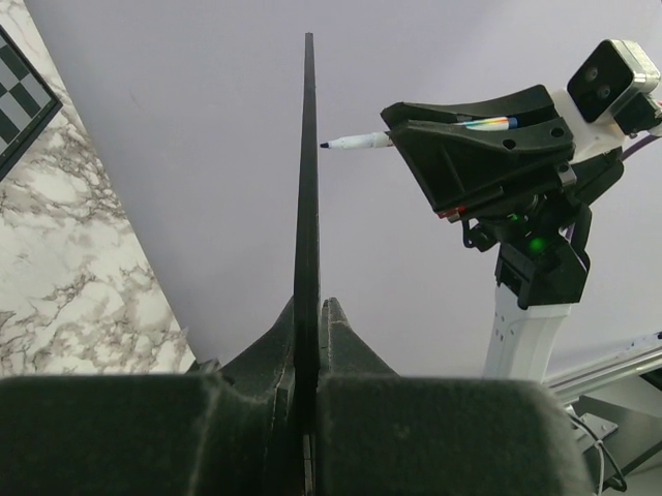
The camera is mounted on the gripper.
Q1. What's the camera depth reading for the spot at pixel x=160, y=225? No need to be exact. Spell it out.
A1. Seven hundred nine millimetres.

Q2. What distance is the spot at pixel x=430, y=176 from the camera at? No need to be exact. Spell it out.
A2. Two hundred eighty millimetres.

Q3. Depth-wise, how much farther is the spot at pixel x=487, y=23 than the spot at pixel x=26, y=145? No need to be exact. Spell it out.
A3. Two hundred millimetres.

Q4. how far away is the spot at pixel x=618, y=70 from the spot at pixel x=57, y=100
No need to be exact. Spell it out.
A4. Six hundred thirty-nine millimetres.

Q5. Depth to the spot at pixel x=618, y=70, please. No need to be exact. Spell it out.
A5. Two hundred sixty-one millimetres.

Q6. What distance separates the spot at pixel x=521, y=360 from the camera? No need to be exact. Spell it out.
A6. Four hundred thirty-one millimetres.

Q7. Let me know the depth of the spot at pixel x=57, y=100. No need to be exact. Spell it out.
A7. Five hundred forty-eight millimetres.

